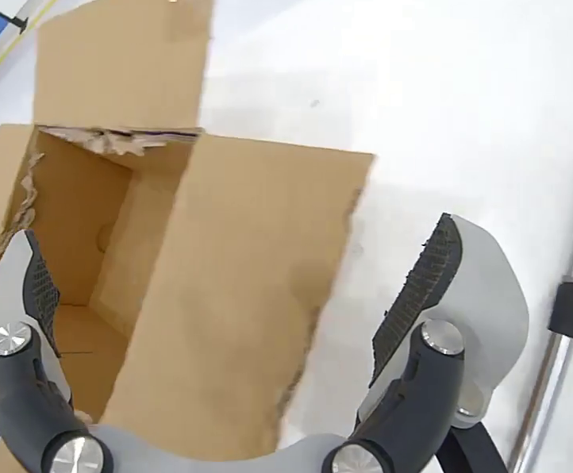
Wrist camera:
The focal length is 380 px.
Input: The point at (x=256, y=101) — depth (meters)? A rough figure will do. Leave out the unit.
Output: 0.45
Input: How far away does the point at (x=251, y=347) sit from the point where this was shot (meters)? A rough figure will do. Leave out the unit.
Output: 0.21
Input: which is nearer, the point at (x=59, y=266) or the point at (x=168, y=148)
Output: point at (x=168, y=148)
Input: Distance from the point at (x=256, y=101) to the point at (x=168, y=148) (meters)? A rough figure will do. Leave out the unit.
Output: 0.16
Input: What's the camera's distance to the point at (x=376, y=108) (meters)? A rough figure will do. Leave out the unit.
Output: 0.37
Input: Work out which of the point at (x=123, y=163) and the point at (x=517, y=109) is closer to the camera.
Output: point at (x=517, y=109)
